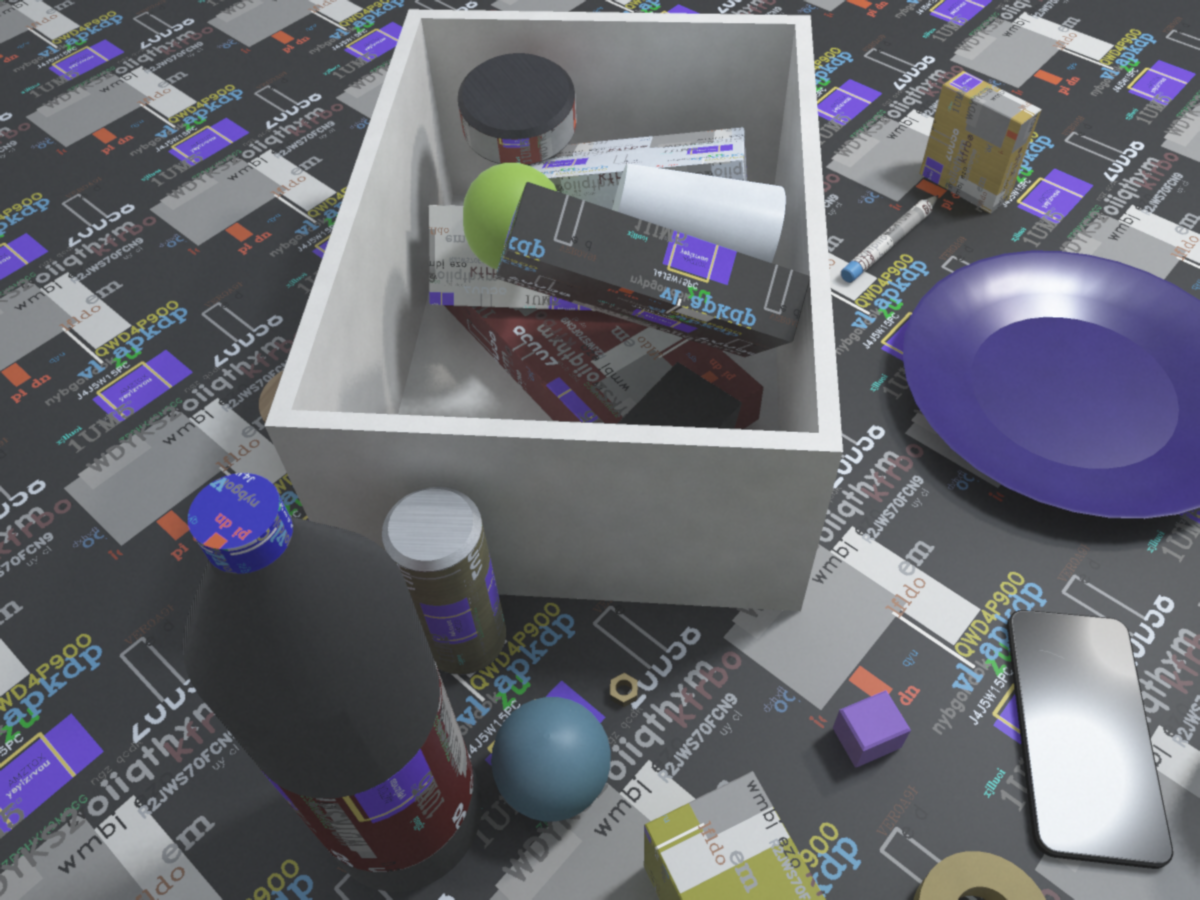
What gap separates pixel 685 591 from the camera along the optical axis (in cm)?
65.0

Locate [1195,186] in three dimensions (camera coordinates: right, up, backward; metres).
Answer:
(0.512, 0.226, -0.890)

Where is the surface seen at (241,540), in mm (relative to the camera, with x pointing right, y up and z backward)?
(-116, -29, -335)

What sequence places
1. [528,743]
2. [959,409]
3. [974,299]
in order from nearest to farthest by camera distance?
[528,743]
[959,409]
[974,299]

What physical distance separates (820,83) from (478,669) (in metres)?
0.67

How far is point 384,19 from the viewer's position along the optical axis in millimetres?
1087

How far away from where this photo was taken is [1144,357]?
0.77 meters

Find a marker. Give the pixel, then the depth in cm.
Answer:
(887, 240), 84.3 cm

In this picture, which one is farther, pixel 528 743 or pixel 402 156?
pixel 402 156

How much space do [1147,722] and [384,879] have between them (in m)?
0.44

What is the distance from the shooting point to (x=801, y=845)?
573mm

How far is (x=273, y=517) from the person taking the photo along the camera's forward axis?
34.0cm

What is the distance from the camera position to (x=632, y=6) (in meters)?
1.09

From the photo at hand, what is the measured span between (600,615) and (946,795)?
228mm

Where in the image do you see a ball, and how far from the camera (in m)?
(551, 759), 0.541 m

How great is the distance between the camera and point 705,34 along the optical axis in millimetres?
767

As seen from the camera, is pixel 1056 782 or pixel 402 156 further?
pixel 402 156

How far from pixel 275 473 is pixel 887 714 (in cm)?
44.2

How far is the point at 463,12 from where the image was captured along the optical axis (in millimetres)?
778
